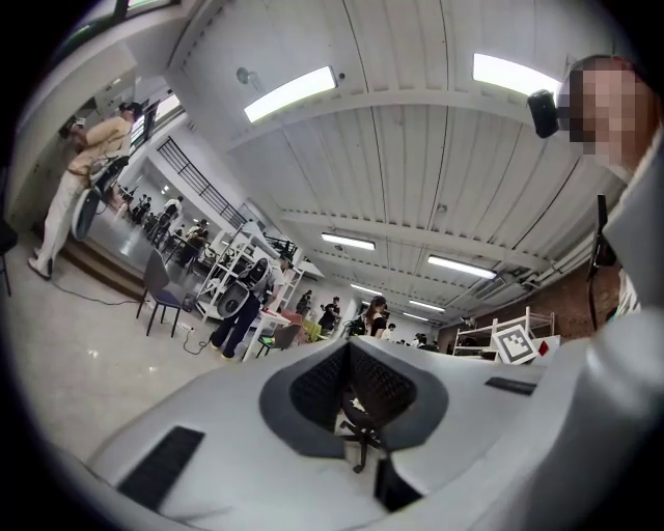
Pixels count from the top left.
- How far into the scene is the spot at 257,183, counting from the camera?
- 2.88 meters.
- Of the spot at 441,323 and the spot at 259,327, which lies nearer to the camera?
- The spot at 259,327.
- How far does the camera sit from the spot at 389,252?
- 3.37 meters.
